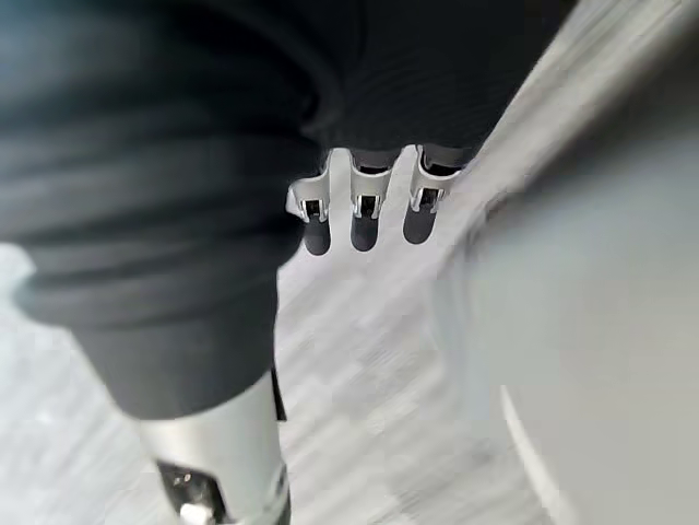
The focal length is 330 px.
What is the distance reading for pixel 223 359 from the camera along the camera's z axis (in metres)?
0.062

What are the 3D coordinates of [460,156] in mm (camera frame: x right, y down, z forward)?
(42, -42, 116)

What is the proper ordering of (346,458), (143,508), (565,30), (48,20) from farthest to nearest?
(143,508) → (346,458) → (565,30) → (48,20)

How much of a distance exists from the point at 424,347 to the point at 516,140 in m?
0.415

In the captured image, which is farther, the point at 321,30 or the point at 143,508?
the point at 143,508

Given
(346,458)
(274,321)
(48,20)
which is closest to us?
(48,20)

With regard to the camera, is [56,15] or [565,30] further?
[565,30]

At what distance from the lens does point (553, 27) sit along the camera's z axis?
0.066m

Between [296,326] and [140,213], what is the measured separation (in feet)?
2.451

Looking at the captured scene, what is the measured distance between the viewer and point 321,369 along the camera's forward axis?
752mm

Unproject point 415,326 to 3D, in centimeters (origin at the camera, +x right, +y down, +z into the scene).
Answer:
(14.9, 10.2, 66.3)

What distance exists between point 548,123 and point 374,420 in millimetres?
651

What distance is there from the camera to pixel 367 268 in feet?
2.312

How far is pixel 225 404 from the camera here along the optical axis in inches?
2.57

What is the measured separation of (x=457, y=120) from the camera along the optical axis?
8.2cm

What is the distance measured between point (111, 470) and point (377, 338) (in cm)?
107.4

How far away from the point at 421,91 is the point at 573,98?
2.134 feet

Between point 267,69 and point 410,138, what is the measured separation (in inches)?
1.80

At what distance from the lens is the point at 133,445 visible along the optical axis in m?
1.045

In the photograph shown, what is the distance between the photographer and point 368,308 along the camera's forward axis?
70.5cm

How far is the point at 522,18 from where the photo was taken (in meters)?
0.062

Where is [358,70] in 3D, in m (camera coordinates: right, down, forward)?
(0.003, -0.040, 0.064)

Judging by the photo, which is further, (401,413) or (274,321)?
(401,413)
